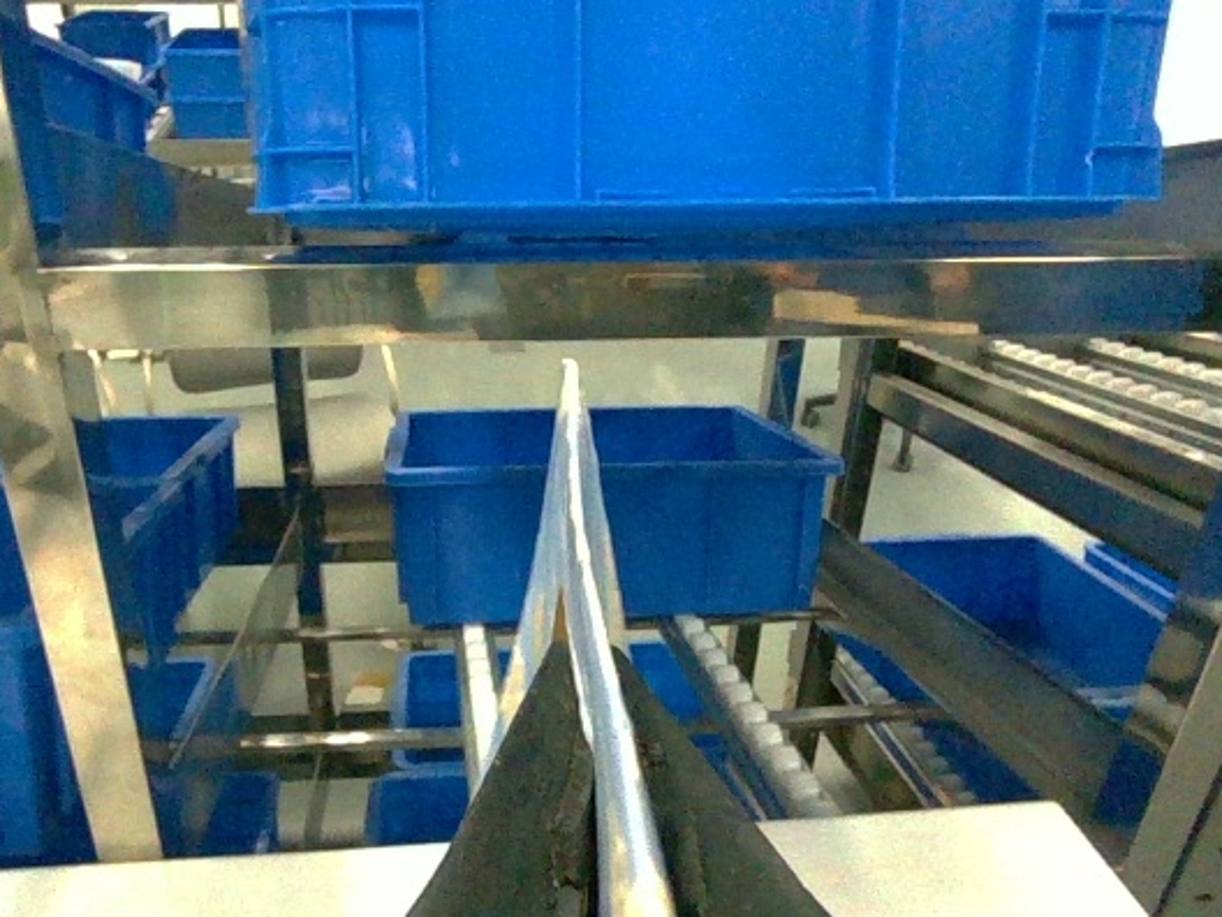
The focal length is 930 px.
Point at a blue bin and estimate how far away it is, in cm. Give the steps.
Pixel: (737, 52)
Endpoints: (253, 56), (1158, 56)
Apparent span = 1158 − 253 = 905 px
Actual span ≈ 39.0 cm
Depth = focal length × actual span / apparent span = 930 × 39.0 / 905 = 40.1 cm
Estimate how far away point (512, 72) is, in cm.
38.0
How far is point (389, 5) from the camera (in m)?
0.367
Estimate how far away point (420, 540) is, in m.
0.931
